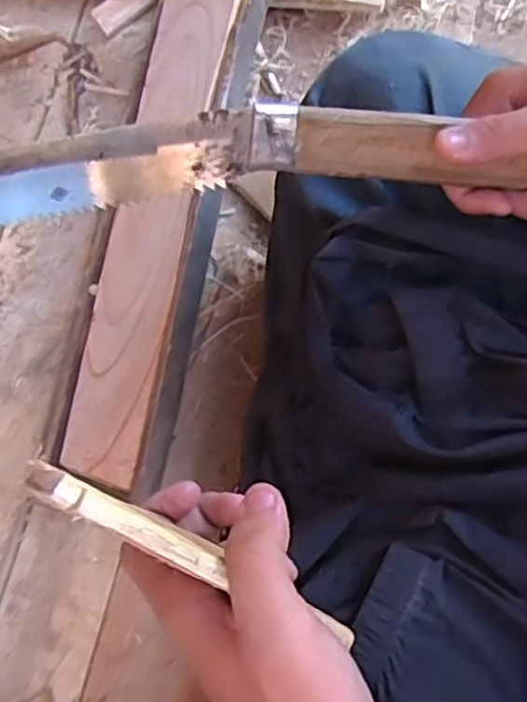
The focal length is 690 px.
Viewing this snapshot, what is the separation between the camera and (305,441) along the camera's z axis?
374mm

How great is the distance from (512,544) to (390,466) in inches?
2.56

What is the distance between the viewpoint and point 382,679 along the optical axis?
0.976 ft

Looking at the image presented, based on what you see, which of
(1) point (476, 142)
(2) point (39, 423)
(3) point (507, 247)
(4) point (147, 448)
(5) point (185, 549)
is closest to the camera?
(5) point (185, 549)

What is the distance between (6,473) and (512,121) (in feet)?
1.32

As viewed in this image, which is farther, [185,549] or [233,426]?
[233,426]

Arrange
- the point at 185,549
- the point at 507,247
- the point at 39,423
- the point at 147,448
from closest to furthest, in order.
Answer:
the point at 185,549, the point at 507,247, the point at 147,448, the point at 39,423

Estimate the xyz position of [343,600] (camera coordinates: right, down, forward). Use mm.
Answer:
(38, 118, 331)

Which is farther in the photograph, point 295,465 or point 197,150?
point 295,465

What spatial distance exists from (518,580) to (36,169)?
0.915 ft

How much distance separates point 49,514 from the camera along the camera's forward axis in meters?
0.50

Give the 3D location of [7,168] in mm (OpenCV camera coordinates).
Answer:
(-110, -79, 295)

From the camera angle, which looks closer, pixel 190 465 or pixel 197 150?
pixel 197 150

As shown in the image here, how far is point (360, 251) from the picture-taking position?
33.6cm

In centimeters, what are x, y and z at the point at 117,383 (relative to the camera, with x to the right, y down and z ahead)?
(-9.7, 2.2, 46.3)

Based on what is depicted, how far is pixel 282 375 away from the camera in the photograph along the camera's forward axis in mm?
378

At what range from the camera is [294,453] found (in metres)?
0.38

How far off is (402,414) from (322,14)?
40.9cm

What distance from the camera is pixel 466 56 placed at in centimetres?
37.4

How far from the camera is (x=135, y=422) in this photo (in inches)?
17.90

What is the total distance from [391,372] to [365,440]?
36mm

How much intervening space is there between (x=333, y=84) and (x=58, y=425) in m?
0.28

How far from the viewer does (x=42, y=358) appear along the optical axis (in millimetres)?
523
